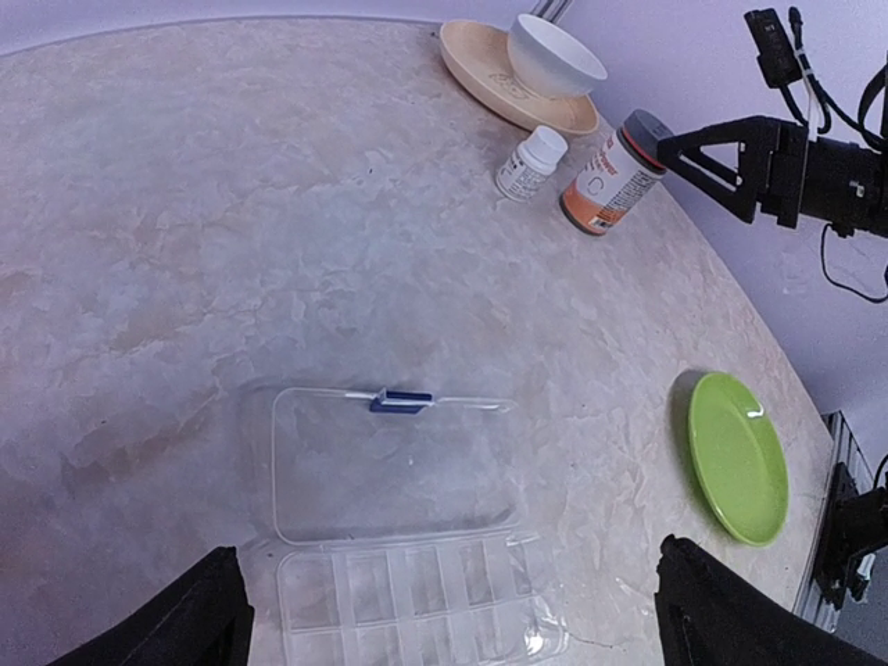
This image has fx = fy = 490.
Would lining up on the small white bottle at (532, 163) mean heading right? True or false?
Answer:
true
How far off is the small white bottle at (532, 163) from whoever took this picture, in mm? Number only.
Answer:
347
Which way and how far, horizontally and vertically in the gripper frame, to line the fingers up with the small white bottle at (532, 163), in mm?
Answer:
right 65 and up 49
